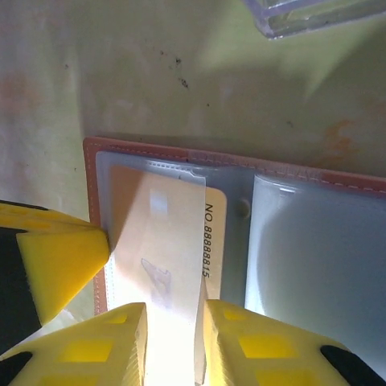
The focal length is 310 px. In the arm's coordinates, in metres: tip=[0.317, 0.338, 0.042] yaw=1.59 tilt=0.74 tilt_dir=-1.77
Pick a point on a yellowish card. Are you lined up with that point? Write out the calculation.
Yellowish card: at (159, 241)
Spot straight below the gripper: (206, 292)
Gap right in the image ≈ -0.021 m
Gap up in the image ≈ 0.012 m
Image right, in the arm's axes = (cos(yaw), sin(yaw)) = (cos(1.59), sin(1.59)) = (-0.019, 1.000)
Image up, in the arm's axes = (-sin(yaw), cos(yaw)) = (-1.000, -0.019)
Move = gap right × image right + gap up × image up = -0.021 × (-0.019, 1.000) + 0.012 × (-1.000, -0.019) = (-0.012, -0.021) m
Target = tip + move = (0.317, 0.338) + (-0.012, -0.021) = (0.305, 0.317) m
Length of the move = √((-0.012)² + (-0.021)²) = 0.024 m
Lined up (within 0.02 m)? 0.024 ≥ 0.02, so no
